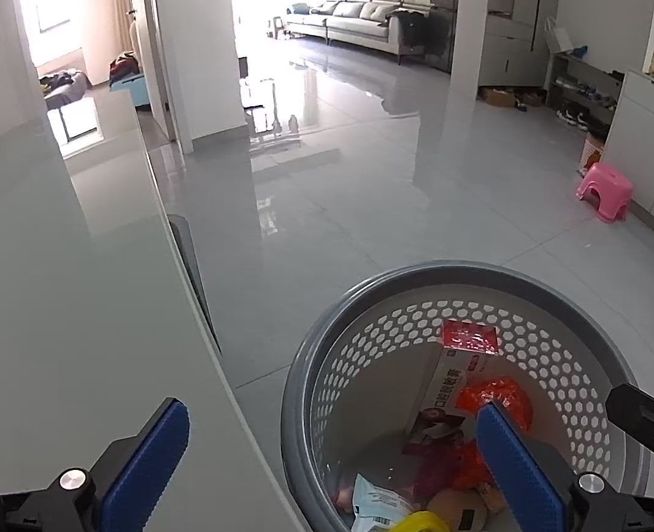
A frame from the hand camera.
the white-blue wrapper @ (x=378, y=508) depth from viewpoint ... 315mm
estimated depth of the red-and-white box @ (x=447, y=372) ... 311mm
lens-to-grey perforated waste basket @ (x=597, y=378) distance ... 236mm
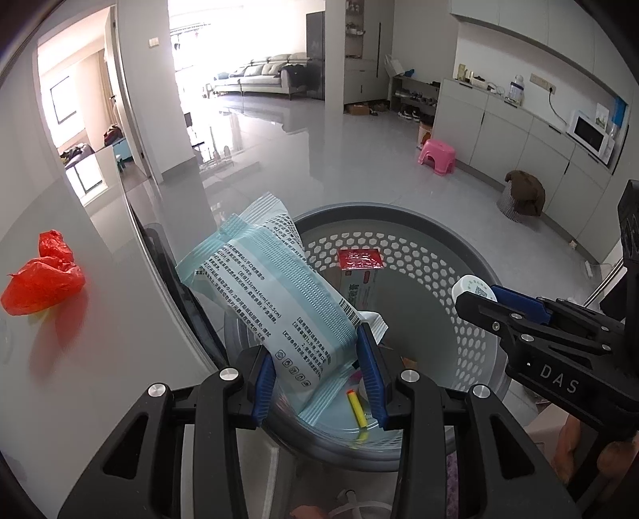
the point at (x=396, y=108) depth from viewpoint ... 3094mm
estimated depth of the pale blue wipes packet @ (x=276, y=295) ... 99mm
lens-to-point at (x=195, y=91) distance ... 4263mm
